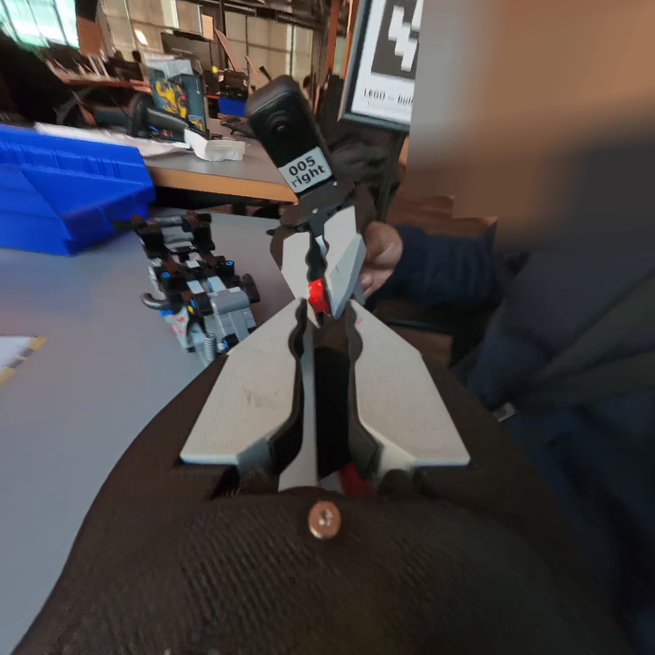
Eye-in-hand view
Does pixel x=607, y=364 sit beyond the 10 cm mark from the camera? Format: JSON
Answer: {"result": true}
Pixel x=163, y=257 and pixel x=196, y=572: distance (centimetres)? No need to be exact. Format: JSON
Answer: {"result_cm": 24}
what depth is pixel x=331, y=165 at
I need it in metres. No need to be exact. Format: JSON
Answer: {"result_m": 0.24}
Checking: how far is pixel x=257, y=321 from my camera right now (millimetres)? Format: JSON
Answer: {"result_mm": 301}
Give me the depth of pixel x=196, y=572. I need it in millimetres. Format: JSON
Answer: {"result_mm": 44}
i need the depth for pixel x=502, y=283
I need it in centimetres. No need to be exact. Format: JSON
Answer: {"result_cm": 35}
